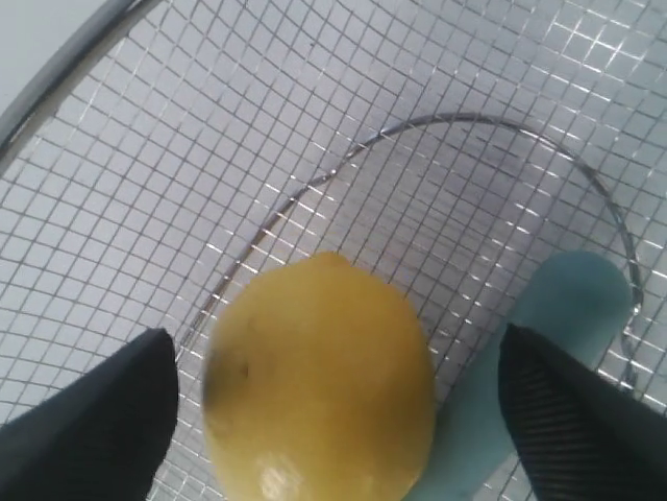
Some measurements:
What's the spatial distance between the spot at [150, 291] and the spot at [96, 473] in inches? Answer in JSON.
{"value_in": 3.6}
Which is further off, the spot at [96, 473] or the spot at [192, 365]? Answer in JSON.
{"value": "spot at [192, 365]"}
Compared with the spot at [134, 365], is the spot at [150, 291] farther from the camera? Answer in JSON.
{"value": true}
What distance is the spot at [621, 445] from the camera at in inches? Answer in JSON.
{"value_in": 2.9}
